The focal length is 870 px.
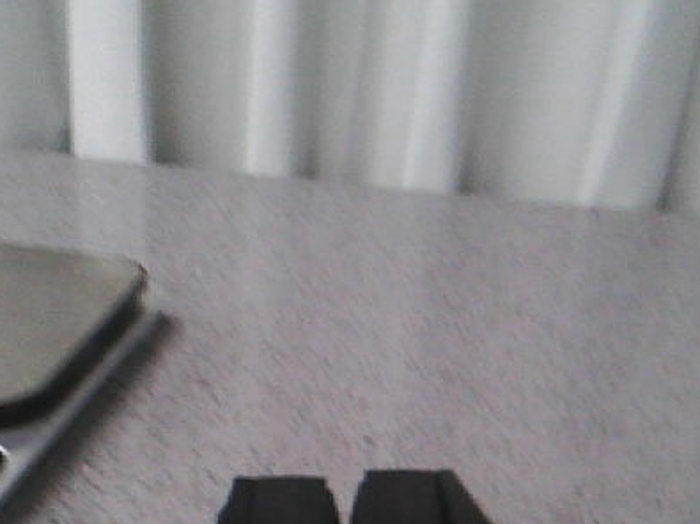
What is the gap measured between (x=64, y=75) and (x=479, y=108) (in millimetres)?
349

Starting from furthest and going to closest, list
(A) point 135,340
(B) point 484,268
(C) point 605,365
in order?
1. (B) point 484,268
2. (C) point 605,365
3. (A) point 135,340

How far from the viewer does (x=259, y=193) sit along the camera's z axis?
2.204ft

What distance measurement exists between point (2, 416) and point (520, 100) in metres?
0.499

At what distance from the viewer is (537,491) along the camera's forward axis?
35.9 cm

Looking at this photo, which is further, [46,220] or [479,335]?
[46,220]

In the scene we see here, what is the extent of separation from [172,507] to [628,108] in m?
0.495

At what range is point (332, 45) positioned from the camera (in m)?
0.691

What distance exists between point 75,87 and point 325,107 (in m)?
0.205

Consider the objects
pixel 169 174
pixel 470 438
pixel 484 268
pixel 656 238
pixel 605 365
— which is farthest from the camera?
pixel 169 174

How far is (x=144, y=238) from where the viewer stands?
573 millimetres

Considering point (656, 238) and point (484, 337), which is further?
point (656, 238)

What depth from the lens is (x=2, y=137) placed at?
0.743m

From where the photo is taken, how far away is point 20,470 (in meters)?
0.314

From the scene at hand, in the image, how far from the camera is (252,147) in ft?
2.343

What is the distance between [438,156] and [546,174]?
0.093 m

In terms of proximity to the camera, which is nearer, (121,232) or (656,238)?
(121,232)

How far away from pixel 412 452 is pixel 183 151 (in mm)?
433

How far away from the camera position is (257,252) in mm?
566

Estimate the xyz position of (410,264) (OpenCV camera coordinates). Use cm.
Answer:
(3.9, 0.2, 56.6)

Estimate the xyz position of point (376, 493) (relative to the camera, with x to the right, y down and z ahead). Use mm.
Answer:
(3, 28, 104)

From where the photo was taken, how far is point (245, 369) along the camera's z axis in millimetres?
429

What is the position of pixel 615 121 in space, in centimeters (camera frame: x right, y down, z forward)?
(20.4, -10.8, 68.5)
